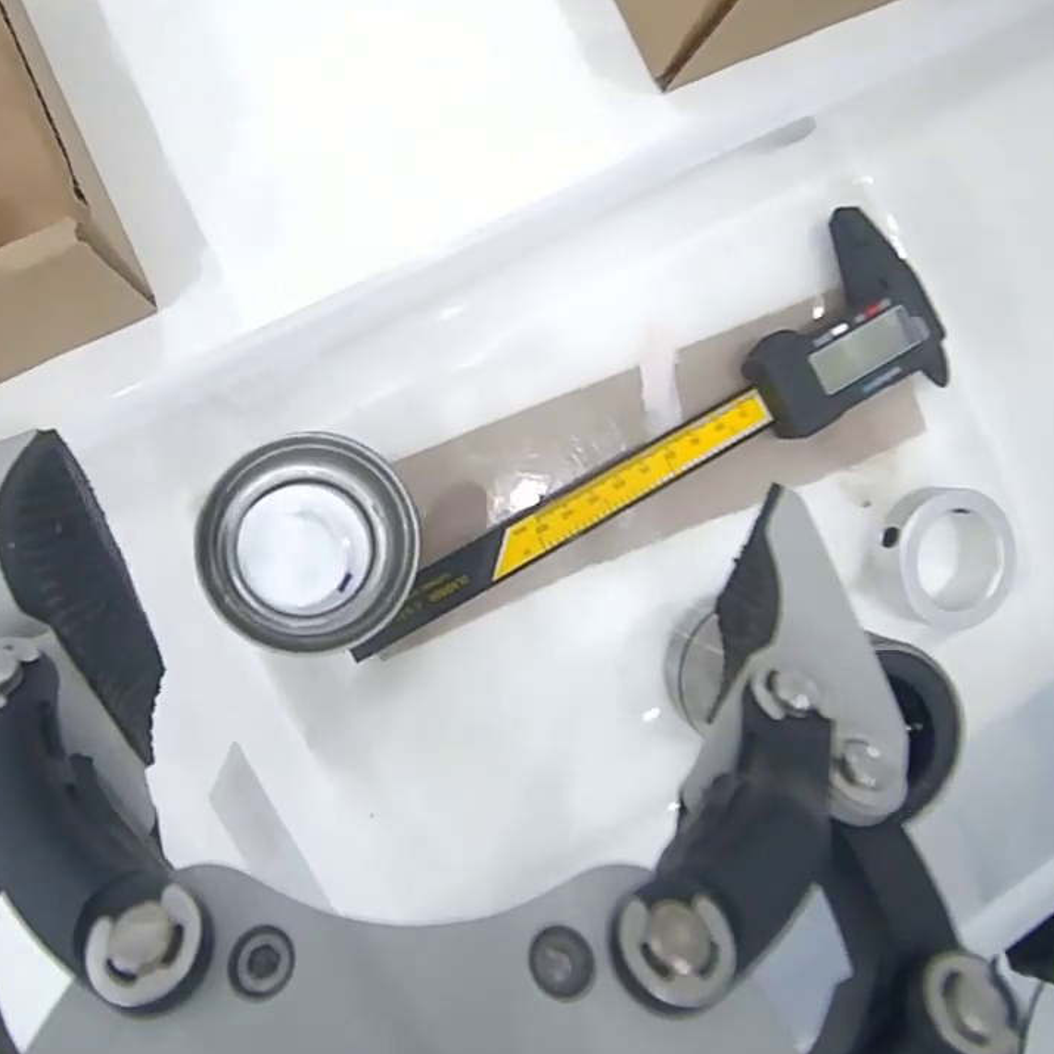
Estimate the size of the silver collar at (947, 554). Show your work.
Real size ≈ 5.3 cm
Opposite edges: (947, 487), (947, 634)
Size in pixels = 634 - 487 = 147 px
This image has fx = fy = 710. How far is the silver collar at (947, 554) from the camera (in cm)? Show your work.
Depth = focal length * real size / size in pixels = 710 * 5.3 / 147 = 25.6 cm
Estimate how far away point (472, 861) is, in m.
0.23
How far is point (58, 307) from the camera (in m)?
0.18
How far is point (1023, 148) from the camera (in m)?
0.27
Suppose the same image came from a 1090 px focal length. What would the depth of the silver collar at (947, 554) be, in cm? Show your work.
Depth = focal length * real size / size in pixels = 1090 * 5.3 / 147 = 39.3 cm
